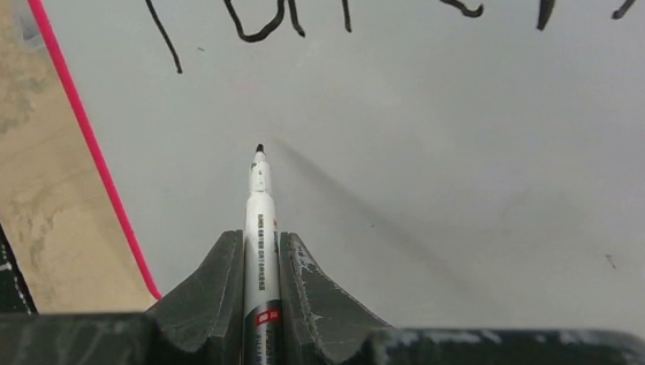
Prompt: Out of point 68,214 and point 215,298, which one is the farther away? Tell me briefly.
Response: Point 68,214 is farther.

Prompt: How far would I have to move to get from point 10,107 to point 288,158 in a straight line? Tell me briefly.
Response: 12.3 inches

Prompt: Tell me if point 288,158 is farther away than point 10,107. (Y/N)
Response: N

Prompt: How far does point 543,149 lie from the point of view of this shot? Tell me briefly.
Response: Roughly 8.7 inches.

